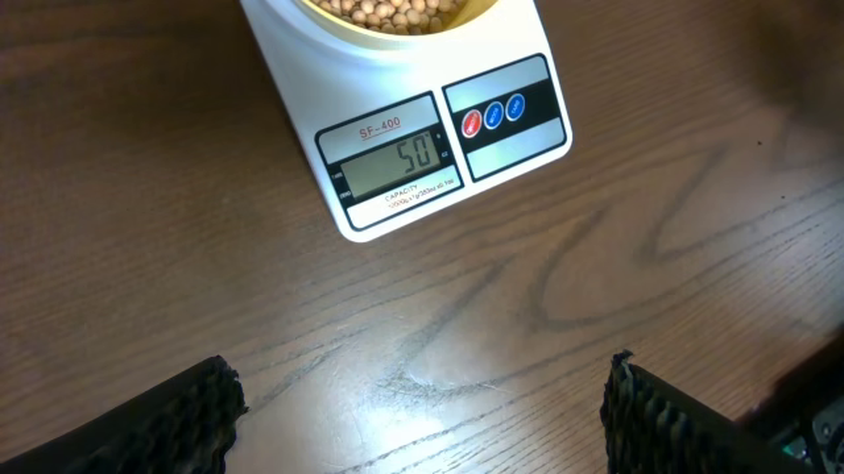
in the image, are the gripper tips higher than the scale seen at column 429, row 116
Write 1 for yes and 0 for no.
0.

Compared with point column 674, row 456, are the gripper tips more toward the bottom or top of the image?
The gripper tips are closer to the top edge than point column 674, row 456.

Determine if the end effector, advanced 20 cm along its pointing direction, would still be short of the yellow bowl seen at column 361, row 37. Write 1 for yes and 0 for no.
0

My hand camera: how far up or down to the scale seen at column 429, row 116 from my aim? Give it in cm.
In tool coordinates, the vertical delta from the gripper's pointing axis to the scale is 3 cm up.

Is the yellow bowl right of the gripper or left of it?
Aligning the TCP with the yellow bowl requires a shift to the left.

